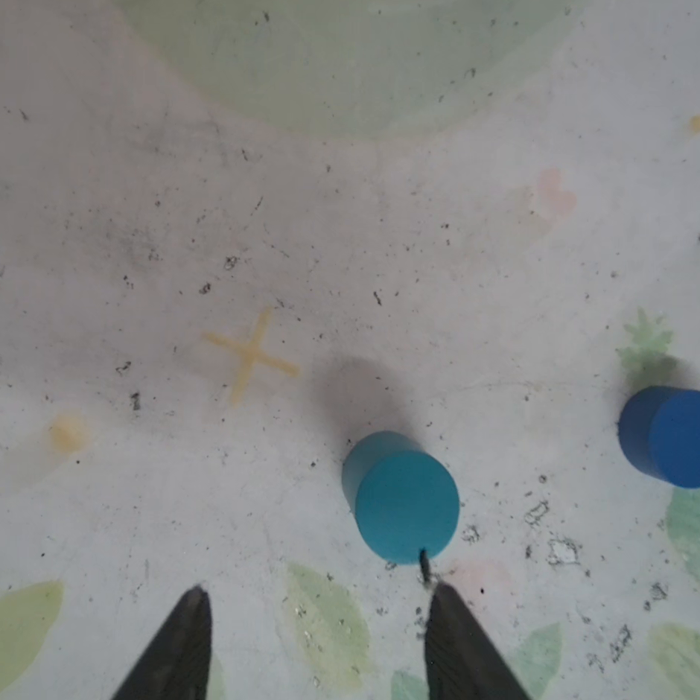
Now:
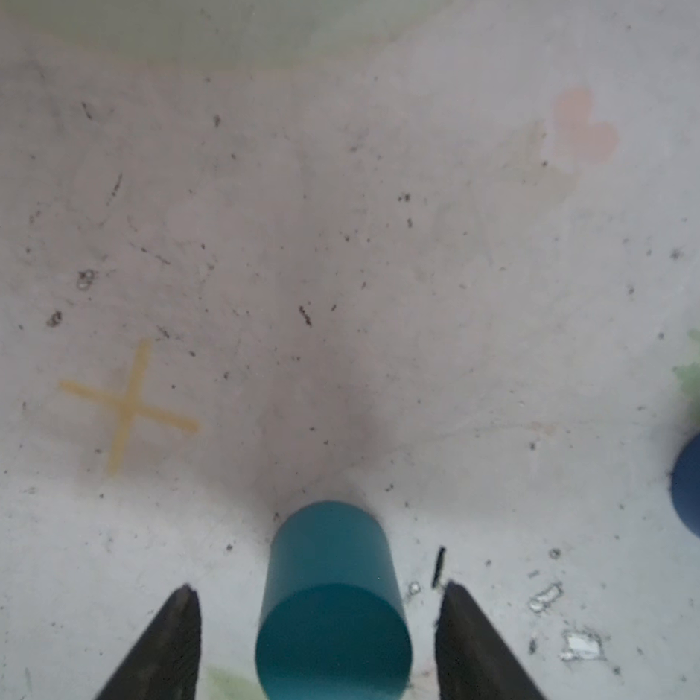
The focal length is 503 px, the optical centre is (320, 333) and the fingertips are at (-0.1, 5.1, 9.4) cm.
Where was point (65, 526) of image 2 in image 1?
[193, 442]
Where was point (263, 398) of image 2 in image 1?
[345, 354]
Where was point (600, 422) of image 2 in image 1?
[570, 384]
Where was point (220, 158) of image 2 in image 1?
[328, 191]
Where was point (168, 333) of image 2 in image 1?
[283, 304]
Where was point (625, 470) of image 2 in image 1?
[588, 419]
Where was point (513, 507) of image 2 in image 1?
[513, 442]
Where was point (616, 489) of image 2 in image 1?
[582, 433]
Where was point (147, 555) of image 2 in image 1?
[251, 467]
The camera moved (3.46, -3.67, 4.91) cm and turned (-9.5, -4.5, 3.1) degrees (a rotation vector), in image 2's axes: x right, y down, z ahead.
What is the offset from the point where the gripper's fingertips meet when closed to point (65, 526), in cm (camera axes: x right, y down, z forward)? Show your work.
In image 1: (193, 442)
Lens distortion: small
Corrected for the turn = (193, 442) rotated by (9.5, 4.5, -3.1) degrees = (240, 361)
Shift in x = 240 - 65 = 175 px
Pixels from centre = 240 - 320 = -80 px
Depth = (focal length * move right - pixels from centre * move ahead) / shift = (503 * 3.46 - (-80) * 4.91) / 175 = (1740.38 - (-392.8)) / 175 = 2133.18 / 175 = 12.2 cm
Right of the camera: about -6.2 cm
Down from the camera: about 4.4 cm
From the fingertips = (right, down, depth) - fingertips = (-6.2, 4.4, 12.2) - (-0.1, 5.1, 9.4) = (-6.1, -0.7, 2.8) cm
Between the fingers? no
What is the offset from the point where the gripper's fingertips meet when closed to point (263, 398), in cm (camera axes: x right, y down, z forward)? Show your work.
In image 1: (345, 354)
Lens distortion: small
Corrected for the turn = (345, 354) rotated by (9.5, 4.5, -3.1) degrees = (384, 268)
Shift in y = 268 - 398 = -130 px
Pixels from centre = 268 - 333 = -65 px
Depth = (focal length * move down - pixels from centre * move ahead) / shift = (503 * (-3.67) - (-65) * 4.91) / (-130) = (-1846.01 - (-319.15)) / (-130) = -1526.86 / (-130) = 11.7 cm
Right of the camera = (x - centre x) * depth / focal length = (263 - 320) * 11.7 / 503 = -1.3 cm
Down from the camera = (y - centre y) * depth / focal length = (398 - 333) * 11.7 / 503 = 1.5 cm
From the fingertips = (right, down, depth) - fingertips = (-1.3, 1.5, 11.7) - (-0.1, 5.1, 9.4) = (-1.2, -3.6, 2.3) cm
Between the fingers? no
